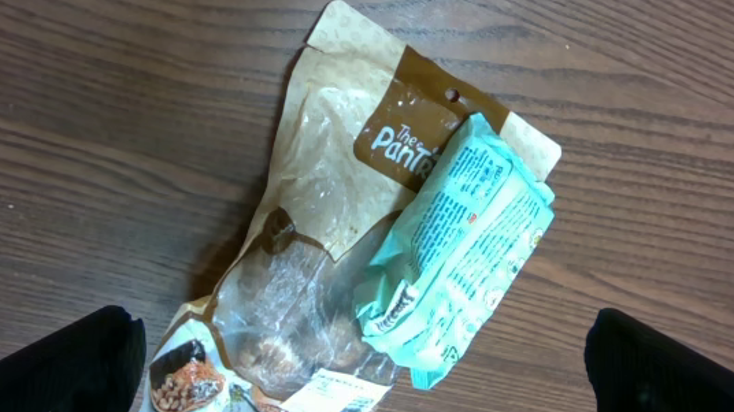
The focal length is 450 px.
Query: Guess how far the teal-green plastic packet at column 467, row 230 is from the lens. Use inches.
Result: ~8.4 in.
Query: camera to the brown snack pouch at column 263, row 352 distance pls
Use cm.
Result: ~22.3 cm.
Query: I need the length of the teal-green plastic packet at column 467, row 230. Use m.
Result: ~0.116 m.
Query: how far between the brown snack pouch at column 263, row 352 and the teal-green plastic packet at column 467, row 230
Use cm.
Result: ~11.8 cm.
